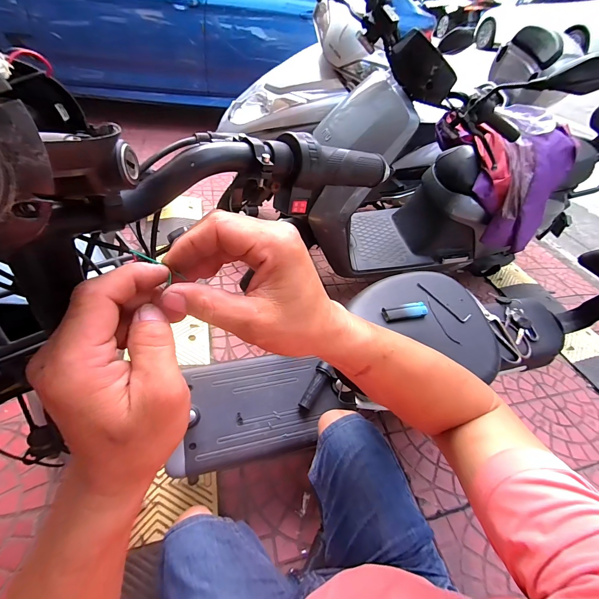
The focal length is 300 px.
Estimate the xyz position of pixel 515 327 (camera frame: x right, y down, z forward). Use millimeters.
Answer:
(467, 60, 652)

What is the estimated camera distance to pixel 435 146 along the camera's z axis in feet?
4.883

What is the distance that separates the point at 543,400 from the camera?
1223 mm

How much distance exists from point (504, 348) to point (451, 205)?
29.28 inches

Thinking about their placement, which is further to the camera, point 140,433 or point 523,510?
point 523,510

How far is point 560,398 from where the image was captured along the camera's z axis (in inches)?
48.89

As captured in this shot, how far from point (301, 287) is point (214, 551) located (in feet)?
2.095

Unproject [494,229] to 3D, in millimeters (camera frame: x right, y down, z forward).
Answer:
(776, -278, 1199)

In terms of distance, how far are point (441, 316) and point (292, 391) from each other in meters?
0.450

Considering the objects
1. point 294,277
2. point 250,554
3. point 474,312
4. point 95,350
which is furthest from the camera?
point 250,554

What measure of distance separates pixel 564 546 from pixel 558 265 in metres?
2.320

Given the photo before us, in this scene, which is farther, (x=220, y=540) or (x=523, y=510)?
(x=220, y=540)

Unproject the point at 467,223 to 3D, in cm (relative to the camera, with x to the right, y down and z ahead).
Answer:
(68.6, -31.2, 123.1)

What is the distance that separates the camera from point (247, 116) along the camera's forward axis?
133.5 centimetres

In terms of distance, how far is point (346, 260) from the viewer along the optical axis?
118.2 centimetres

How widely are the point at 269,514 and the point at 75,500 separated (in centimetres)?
80.9

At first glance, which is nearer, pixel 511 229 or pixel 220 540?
pixel 220 540

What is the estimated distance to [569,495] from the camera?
0.784ft

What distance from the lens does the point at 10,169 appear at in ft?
0.339

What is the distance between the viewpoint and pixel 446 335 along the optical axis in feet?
1.627

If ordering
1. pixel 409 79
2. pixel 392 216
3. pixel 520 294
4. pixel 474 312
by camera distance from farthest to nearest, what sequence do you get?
pixel 520 294
pixel 392 216
pixel 409 79
pixel 474 312

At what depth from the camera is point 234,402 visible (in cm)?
75.5

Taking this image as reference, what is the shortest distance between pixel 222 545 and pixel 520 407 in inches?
46.36
